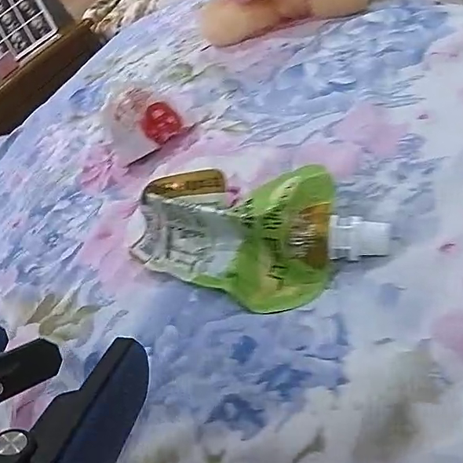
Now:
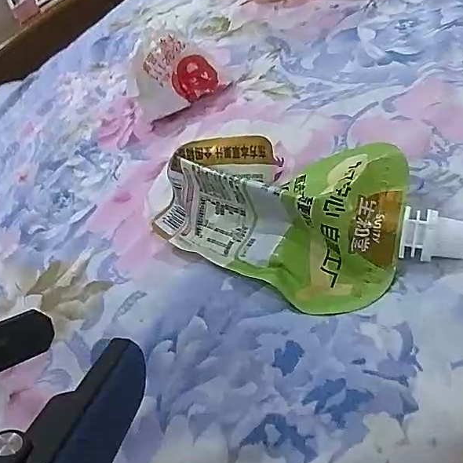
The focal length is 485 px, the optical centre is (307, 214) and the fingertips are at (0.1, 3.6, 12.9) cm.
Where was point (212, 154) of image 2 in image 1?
[175, 188]
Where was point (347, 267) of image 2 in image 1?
[291, 272]
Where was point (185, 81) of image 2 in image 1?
[153, 126]
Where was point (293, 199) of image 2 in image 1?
[238, 219]
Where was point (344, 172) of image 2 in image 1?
[282, 192]
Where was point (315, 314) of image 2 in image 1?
[266, 313]
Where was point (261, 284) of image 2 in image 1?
[220, 293]
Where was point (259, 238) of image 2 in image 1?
[217, 255]
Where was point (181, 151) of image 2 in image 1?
[149, 187]
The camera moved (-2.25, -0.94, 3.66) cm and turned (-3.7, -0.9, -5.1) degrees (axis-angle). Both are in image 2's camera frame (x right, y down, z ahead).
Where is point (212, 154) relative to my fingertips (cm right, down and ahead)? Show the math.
In image 1: (175, 188)
Lens distortion: too large to triangulate
Depth by eye ≈ 22.9 cm
Right of the camera = (x - centre x) × depth / focal length = (212 - 307) × 22.9 / 485 = -4.5 cm
Down from the camera = (y - centre y) × depth / focal length = (154 - 214) × 22.9 / 485 = -2.8 cm
From the fingertips = (right, down, depth) - fingertips = (-4.5, -2.8, 22.9) - (0.1, 3.6, 12.9) = (-4.6, -6.4, 10.0) cm
Between the fingers? no
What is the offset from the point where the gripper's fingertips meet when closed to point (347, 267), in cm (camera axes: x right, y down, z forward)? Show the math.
In image 1: (291, 272)
Lens distortion: small
Corrected for the turn = (291, 272) rotated by (3.7, 0.9, 5.1) degrees = (295, 239)
Disparity in x = 295 - 347 = -52 px
Pixels from centre = 295 - 307 = -12 px
Depth = (focal length × move right - pixels from centre × move ahead) / disparity = (485 × (-2.25) - (-12) × 3.66) / (-52) = (-1091.25 - (-43.92)) / (-52) = -1047.33 / (-52) = 20.1 cm
Right of the camera = (x - centre x) × depth / focal length = (347 - 307) × 20.1 / 485 = 1.7 cm
Down from the camera = (y - centre y) × depth / focal length = (267 - 214) × 20.1 / 485 = 2.2 cm
From the fingertips = (right, down, depth) - fingertips = (1.7, 2.2, 20.1) - (0.1, 3.6, 12.9) = (1.6, -1.4, 7.2) cm
Between the fingers? no
